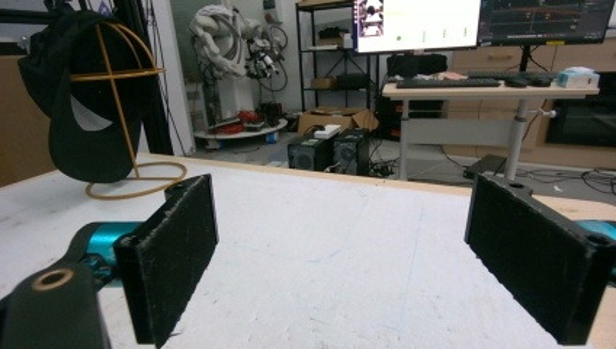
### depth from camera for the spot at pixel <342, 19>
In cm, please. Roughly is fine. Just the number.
316

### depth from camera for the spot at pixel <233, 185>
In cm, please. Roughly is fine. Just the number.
50

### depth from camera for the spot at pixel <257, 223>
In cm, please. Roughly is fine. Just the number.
39

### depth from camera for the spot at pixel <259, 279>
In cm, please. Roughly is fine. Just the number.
29

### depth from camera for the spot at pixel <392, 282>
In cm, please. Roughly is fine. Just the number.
28

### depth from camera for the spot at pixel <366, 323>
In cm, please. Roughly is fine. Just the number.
24

